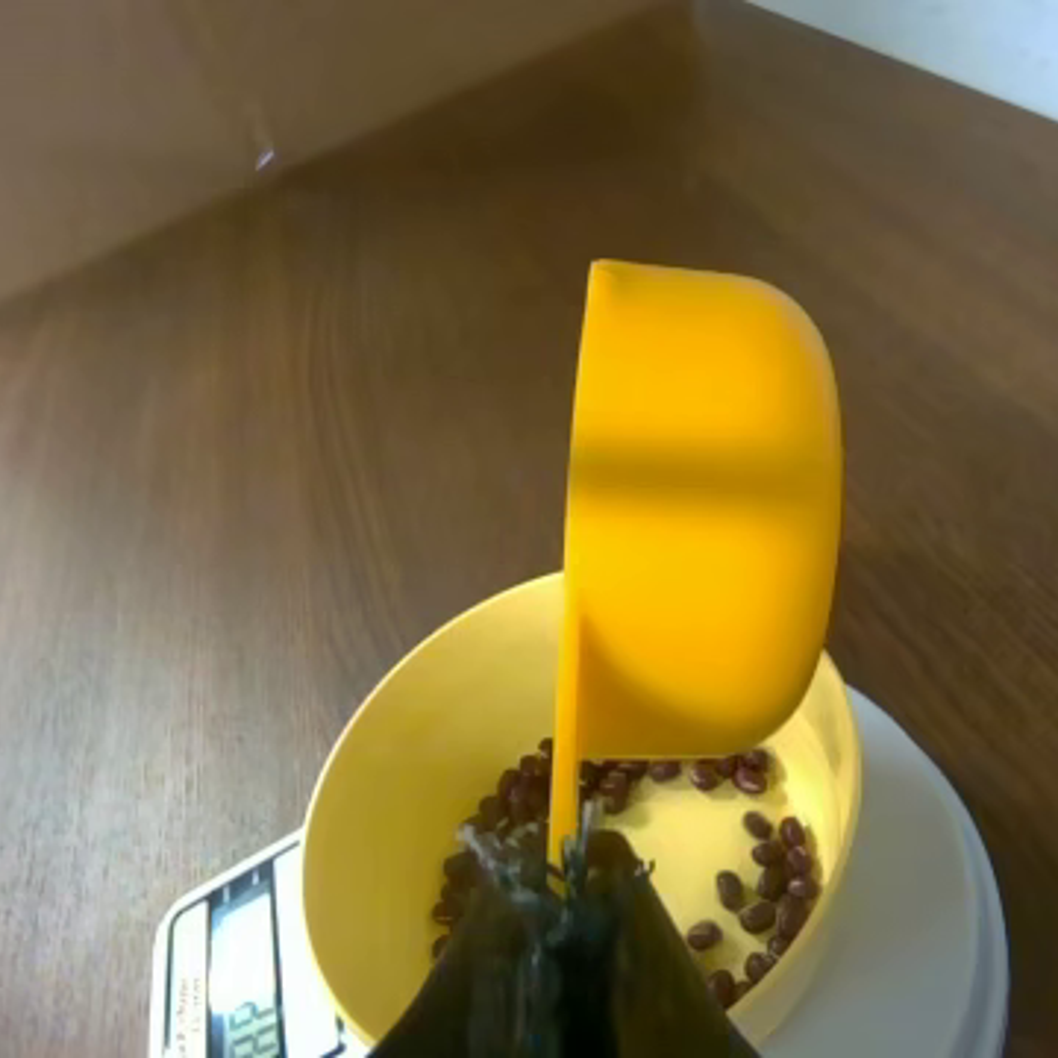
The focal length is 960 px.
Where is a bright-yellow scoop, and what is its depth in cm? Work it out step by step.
Location: (709, 430)
Endpoints: (566, 560), (834, 574)
Apparent size = √((834 − 566)² + (574 − 560)²) = 268 px
Physical size ≈ 2.9 cm
Depth = focal length × physical size ÷ apparent size = 960 × 2.9 ÷ 268 = 10.4 cm
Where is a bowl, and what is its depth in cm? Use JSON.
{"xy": [454, 718], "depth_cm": 24.3}
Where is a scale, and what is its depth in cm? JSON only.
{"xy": [903, 997], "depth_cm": 18.9}
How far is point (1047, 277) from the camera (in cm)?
40.3
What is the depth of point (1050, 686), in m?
0.270
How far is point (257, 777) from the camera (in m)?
0.341
